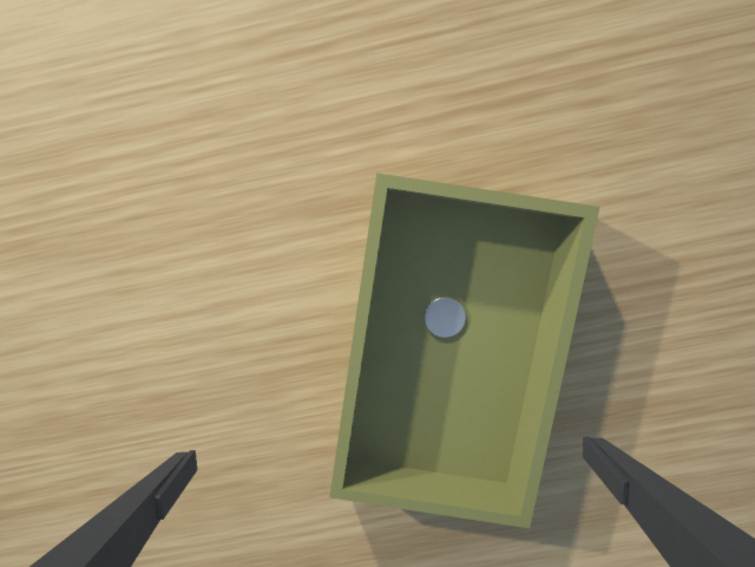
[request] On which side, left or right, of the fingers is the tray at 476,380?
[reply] right
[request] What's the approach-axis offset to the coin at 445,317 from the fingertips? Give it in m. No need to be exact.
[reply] 0.11 metres
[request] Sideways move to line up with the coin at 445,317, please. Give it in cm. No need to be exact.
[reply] 3 centimetres to the right
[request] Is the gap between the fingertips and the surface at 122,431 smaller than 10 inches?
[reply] yes
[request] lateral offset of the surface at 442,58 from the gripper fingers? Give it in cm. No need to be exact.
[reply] 3 centimetres to the right
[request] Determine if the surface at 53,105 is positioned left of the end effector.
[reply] yes
